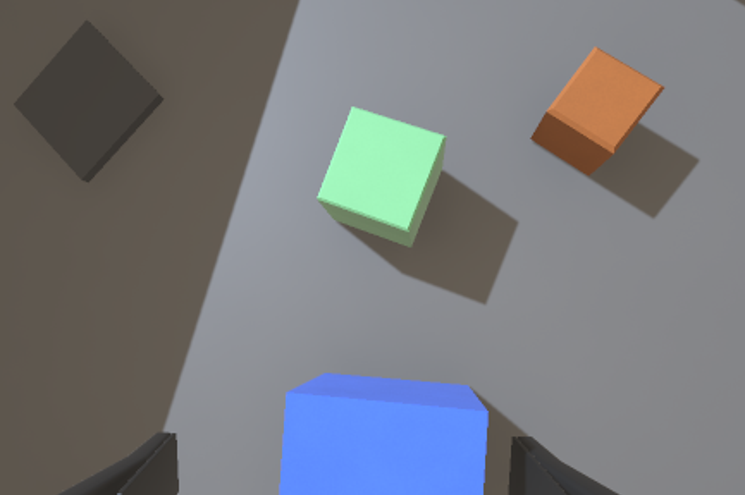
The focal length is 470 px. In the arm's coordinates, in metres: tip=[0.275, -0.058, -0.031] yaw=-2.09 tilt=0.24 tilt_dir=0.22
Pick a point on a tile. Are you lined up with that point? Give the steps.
Tile: pixel (88, 102)
Where the gripper would land: (358, 437)
Gap right in the image ≈ -0.123 m
Gap up in the image ≈ 0.144 m
Image right, in the arm's axes = (cos(yaw), sin(yaw)) = (cos(-2.09), sin(-2.09)) = (-0.496, -0.868)
Image up, in the arm's axes = (-sin(yaw), cos(yaw)) = (0.868, -0.496)
Move = gap right * image right + gap up * image up = -0.123 * (-0.496, -0.868) + 0.144 * (0.868, -0.496) = (0.186, 0.035) m
Goal = tip + move = (0.275, -0.058) + (0.186, 0.035) = (0.461, -0.023) m
Length of the move = sqrt(0.186^2 + 0.035^2) = 0.189 m
Lined up (within 0.02 m)? 0.189 >= 0.02, so no
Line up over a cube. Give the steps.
Cube: pixel (382, 176)
Where the gripper would land: (358, 437)
Gap right in the image ≈ 0.012 m
Gap up in the image ≈ 0.096 m
Image right, in the arm's axes = (cos(yaw), sin(yaw)) = (cos(-2.09), sin(-2.09)) = (-0.496, -0.868)
Image up, in the arm's axes = (-sin(yaw), cos(yaw)) = (0.868, -0.496)
Move = gap right * image right + gap up * image up = 0.012 * (-0.496, -0.868) + 0.096 * (0.868, -0.496) = (0.077, -0.058) m
Goal = tip + move = (0.275, -0.058) + (0.077, -0.058) = (0.352, -0.116) m
Length of the move = sqrt(0.077^2 + (-0.058)^2) = 0.096 m
Lined up before the move (within 0.02 m)? 0.096 >= 0.02, so no
